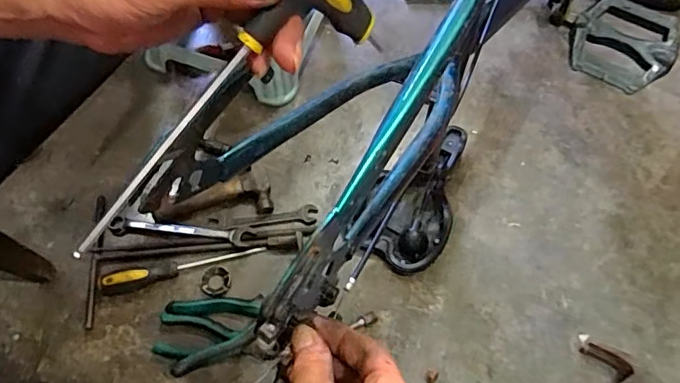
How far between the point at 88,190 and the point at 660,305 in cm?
83.7

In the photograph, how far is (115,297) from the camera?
724 millimetres

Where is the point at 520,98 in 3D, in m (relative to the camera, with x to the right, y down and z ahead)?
(0.310, -0.161, 0.930)

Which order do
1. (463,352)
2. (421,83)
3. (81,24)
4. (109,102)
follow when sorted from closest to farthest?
(81,24) < (421,83) < (463,352) < (109,102)

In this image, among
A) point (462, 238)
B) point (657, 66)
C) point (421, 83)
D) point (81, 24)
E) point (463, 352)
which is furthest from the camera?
point (462, 238)

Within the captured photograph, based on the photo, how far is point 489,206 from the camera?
32.40 inches

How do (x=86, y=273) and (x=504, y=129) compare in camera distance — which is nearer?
(x=86, y=273)

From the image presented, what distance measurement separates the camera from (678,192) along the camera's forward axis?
0.841 metres

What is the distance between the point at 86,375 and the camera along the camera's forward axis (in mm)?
674

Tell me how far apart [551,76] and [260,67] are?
0.800 m

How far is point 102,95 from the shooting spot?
897 millimetres

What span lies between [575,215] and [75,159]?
2.554ft

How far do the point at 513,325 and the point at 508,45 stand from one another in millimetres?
520

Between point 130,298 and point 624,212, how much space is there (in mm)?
725

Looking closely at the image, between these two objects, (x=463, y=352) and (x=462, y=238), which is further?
(x=462, y=238)

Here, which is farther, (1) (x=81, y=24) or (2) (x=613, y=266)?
(2) (x=613, y=266)

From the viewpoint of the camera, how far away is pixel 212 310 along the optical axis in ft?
2.351

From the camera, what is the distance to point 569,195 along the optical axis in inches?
32.90

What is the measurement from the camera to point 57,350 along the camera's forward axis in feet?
2.263

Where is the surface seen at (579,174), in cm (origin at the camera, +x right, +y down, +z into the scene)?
(37.3, -2.8, 85.5)

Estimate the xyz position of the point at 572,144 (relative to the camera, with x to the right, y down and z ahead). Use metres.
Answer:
(0.376, -0.077, 0.884)

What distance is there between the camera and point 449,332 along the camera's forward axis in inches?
28.66

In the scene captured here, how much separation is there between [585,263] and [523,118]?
264 millimetres
